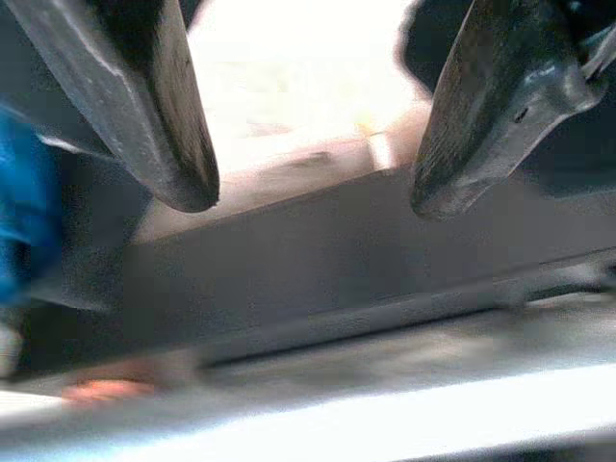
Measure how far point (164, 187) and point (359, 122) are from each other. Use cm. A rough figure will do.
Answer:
Approximately 102 centimeters.
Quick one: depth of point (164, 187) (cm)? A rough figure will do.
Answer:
It's about 8 centimeters away.
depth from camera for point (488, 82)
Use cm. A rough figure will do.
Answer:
Somewhere near 6 centimeters.
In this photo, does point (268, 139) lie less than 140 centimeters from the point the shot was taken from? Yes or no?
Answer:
Yes
